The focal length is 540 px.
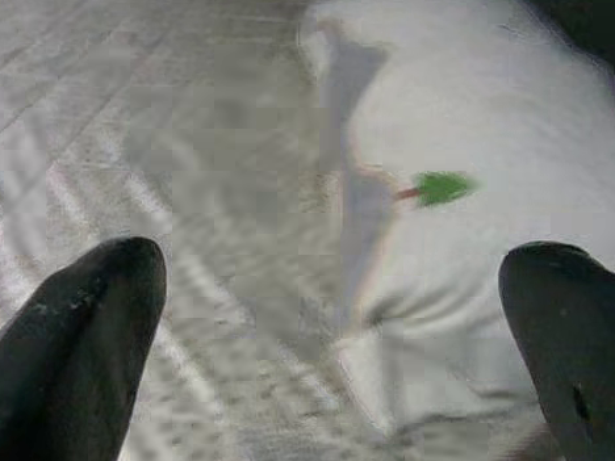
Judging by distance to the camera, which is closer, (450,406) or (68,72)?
(450,406)

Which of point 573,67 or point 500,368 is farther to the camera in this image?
point 573,67

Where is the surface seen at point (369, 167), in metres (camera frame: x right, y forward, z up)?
(0.055, 0.476, 0.056)

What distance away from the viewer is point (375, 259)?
407mm

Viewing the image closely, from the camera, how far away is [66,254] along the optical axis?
523 mm

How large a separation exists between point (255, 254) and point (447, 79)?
0.25m

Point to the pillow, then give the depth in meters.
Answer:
[496,181], 0.422 meters

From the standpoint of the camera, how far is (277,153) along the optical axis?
66.6 cm

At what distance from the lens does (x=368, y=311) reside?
0.40 meters

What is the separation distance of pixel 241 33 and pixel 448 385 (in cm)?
70.0

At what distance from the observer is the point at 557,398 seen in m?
0.08

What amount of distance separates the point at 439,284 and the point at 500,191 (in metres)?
0.09

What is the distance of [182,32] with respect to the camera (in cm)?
88.9

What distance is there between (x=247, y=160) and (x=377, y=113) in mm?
199

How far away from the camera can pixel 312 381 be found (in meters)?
0.44

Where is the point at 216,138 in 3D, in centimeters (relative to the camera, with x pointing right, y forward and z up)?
(-11.7, 68.0, 11.7)

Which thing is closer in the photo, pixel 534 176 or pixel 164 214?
pixel 534 176

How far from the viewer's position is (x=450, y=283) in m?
0.39
